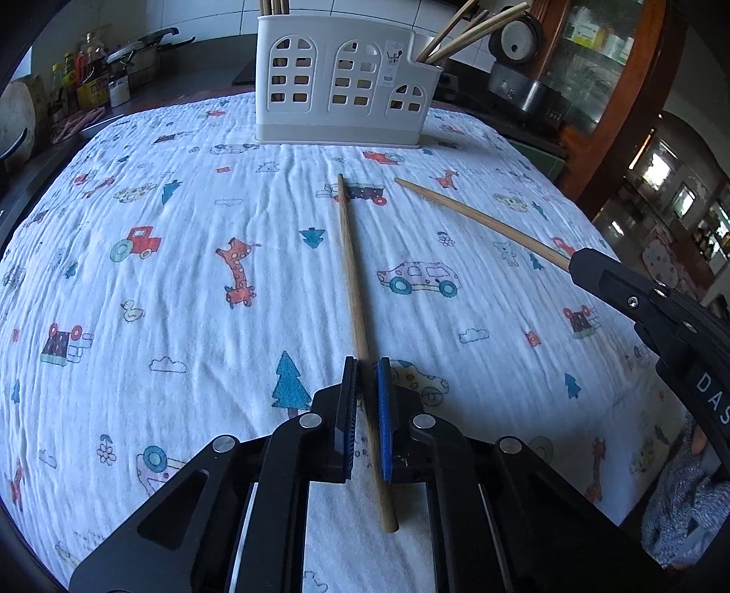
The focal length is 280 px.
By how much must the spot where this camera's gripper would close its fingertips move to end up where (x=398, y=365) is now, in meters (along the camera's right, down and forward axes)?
(0.015, -0.001, 0.003)

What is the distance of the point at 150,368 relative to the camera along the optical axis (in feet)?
0.347

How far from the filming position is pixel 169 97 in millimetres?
396

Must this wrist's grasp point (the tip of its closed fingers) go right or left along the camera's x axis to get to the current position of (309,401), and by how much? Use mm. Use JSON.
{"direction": "left", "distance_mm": 26}

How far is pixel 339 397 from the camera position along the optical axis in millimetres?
94

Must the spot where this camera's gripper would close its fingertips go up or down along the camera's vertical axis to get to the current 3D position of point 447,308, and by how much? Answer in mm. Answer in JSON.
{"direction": "up", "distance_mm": 27}

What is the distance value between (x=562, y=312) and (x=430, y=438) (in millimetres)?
176

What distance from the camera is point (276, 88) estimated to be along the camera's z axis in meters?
0.206

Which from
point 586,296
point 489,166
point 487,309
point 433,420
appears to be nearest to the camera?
point 433,420

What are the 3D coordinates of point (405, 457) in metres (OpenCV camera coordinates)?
(0.011, 0.046, 0.070)

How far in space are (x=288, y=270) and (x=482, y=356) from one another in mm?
121

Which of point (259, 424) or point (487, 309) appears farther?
point (487, 309)

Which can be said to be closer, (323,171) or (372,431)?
(372,431)

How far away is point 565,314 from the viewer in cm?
18.2

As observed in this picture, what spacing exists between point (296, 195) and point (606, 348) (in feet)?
0.928

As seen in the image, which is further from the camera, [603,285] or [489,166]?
[489,166]

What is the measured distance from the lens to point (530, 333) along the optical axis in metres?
0.163

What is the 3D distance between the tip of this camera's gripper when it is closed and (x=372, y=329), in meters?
0.022

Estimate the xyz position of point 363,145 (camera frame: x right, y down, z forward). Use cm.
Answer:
(-0.5, -16.2, 27.6)

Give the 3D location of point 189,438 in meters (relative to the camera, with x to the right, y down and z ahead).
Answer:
(-0.079, 0.063, 0.093)

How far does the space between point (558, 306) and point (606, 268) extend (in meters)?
0.106

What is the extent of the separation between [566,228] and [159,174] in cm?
44.5

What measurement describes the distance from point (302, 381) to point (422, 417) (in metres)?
0.062

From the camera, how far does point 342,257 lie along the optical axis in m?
0.169

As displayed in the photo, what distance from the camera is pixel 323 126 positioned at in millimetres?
251

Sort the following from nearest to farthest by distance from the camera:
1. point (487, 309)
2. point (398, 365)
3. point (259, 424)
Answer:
point (259, 424), point (398, 365), point (487, 309)

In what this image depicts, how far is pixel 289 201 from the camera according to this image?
0.193 metres
